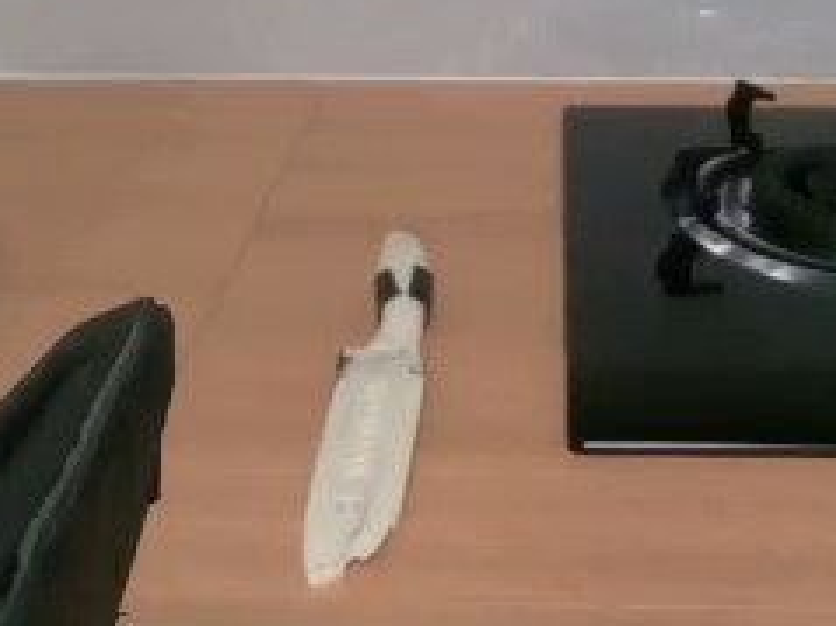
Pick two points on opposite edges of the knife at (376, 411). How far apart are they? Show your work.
Actual span ≈ 4.0 cm
Endpoints: (333, 402), (419, 421)
Apparent span = sqrt((419 - 333)^2 + (421 - 402)^2) = 88 px
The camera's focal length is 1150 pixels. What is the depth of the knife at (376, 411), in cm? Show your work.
Depth = focal length * actual span / apparent span = 1150 * 4.0 / 88 = 52.3 cm
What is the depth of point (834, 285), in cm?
61.9
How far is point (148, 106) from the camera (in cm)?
82.4
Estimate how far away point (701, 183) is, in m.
0.710
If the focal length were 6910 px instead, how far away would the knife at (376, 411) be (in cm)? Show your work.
Depth = focal length * actual span / apparent span = 6910 * 4.0 / 88 = 314.1 cm
